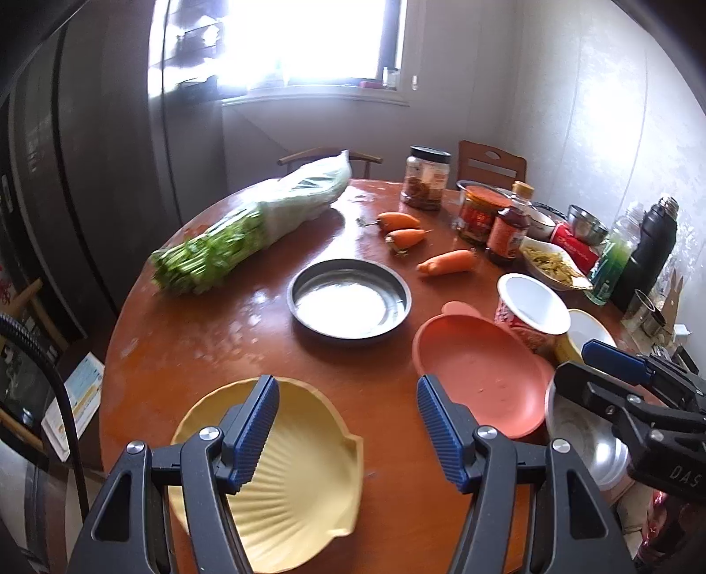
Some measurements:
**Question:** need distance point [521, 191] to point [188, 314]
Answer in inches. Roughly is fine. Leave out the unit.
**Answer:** 20

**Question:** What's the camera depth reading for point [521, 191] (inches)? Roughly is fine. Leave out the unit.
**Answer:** 14

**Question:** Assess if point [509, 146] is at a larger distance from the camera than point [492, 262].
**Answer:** yes

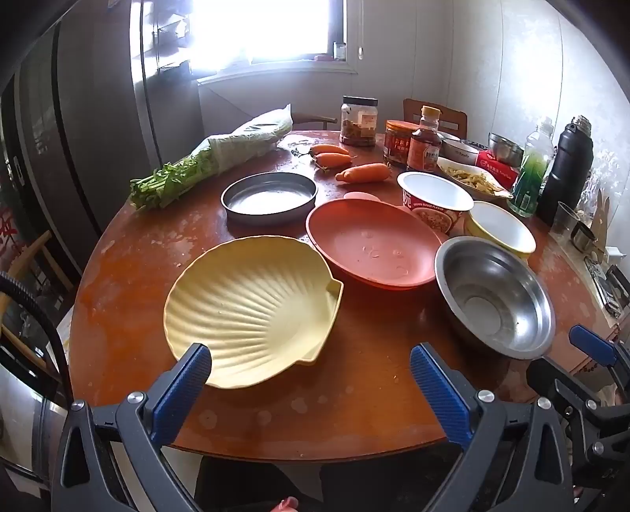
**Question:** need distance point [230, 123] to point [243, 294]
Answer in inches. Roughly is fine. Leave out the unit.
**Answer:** 55

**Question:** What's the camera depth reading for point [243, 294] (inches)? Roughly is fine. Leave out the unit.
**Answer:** 8

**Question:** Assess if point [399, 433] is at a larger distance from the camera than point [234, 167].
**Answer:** no

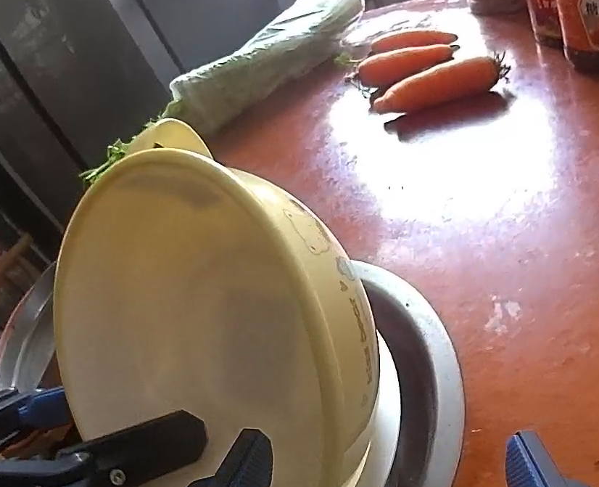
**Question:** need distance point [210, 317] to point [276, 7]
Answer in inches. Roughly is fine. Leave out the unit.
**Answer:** 58

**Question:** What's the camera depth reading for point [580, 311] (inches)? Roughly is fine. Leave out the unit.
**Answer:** 6

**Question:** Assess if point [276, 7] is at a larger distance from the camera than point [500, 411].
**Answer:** yes

